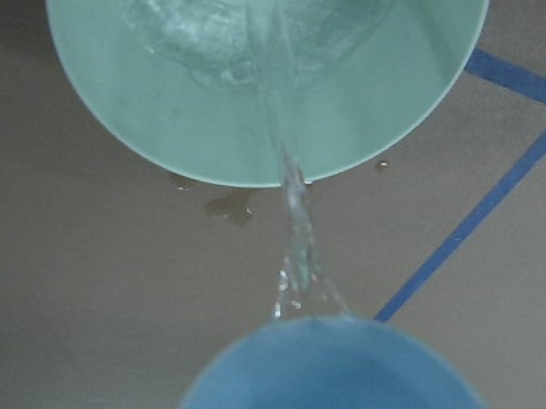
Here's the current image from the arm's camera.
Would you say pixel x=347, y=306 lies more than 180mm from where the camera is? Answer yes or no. yes
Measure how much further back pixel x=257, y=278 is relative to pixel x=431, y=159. 41mm
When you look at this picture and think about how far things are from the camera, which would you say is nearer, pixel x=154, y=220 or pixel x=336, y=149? pixel x=336, y=149
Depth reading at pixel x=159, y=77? 194mm
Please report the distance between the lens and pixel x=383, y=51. 202mm
